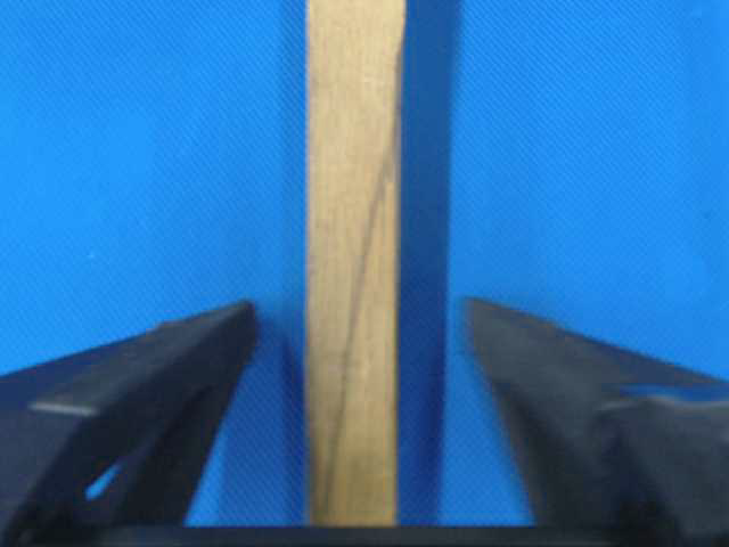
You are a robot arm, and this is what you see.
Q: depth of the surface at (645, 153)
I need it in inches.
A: The camera is 6.7 in from the surface at (645, 153).
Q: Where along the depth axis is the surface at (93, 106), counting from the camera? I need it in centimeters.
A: 16.5 cm, roughly.
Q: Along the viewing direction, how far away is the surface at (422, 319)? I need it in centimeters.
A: I'd say 16.5 cm.
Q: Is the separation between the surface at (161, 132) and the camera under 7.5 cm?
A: no
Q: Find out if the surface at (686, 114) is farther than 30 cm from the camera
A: no
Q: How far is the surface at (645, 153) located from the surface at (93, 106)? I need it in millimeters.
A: They're about 125 mm apart.
